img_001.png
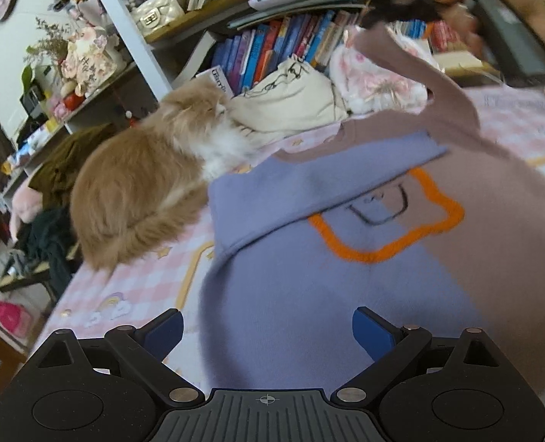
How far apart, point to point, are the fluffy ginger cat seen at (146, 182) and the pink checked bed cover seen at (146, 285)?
6.8 inches
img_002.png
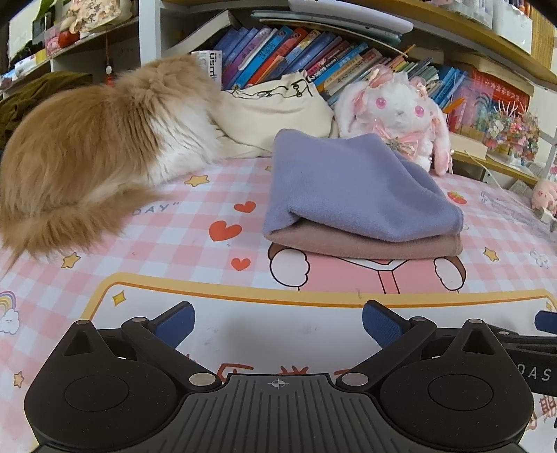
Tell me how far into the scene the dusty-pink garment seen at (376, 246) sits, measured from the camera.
8.4 inches
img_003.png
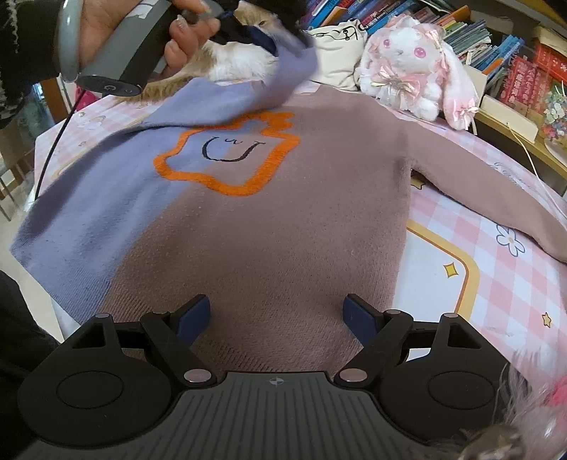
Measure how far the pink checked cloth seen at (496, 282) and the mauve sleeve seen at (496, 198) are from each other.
4.7 inches
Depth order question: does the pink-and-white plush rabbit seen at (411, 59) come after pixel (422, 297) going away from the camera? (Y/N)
Y
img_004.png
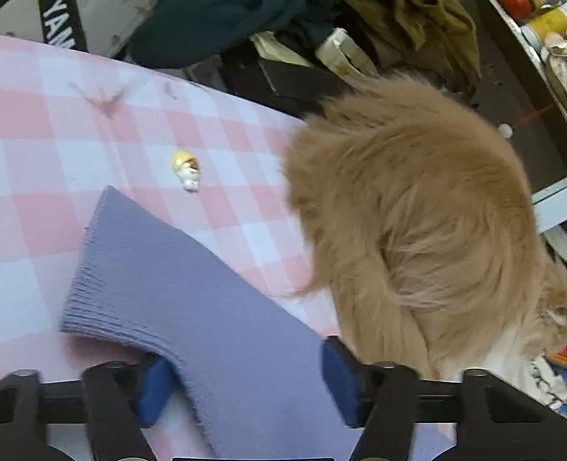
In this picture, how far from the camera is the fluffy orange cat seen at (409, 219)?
11.1 inches
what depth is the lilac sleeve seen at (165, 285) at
5.9 inches
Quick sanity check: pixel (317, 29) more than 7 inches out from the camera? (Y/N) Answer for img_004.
Y
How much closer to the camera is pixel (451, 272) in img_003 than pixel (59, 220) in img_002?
2.0 inches
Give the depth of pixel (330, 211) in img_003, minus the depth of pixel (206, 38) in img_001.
-12.9 inches
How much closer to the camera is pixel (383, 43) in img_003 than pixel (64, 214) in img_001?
10.1 inches
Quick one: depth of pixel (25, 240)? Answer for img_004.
5.0 inches
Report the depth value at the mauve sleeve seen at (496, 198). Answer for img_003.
8.5 inches
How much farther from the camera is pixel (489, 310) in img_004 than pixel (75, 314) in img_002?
6.0 inches
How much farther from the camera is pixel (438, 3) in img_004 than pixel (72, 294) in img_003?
10.2 inches
